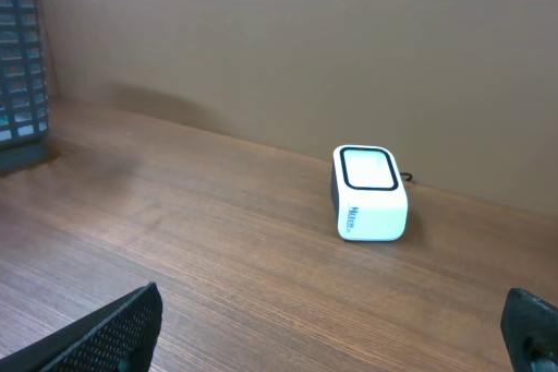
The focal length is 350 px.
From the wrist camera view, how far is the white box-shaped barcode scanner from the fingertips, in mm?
approx. 356 mm
